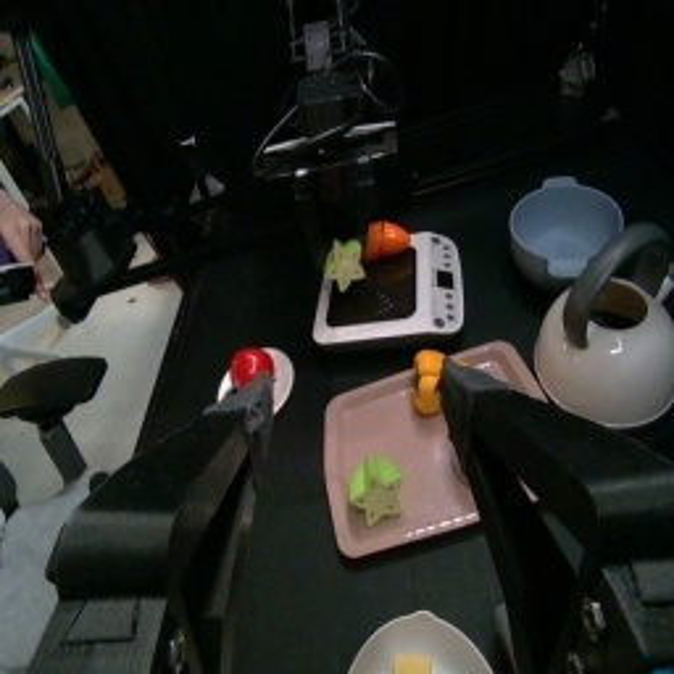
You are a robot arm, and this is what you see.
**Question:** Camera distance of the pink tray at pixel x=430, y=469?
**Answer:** 0.403 meters

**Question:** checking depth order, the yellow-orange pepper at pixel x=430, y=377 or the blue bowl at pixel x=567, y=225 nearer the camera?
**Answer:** the yellow-orange pepper

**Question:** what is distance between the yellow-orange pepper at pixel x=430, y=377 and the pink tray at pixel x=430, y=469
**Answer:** 0.071 meters

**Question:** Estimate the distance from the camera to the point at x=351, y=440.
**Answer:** 0.447 meters

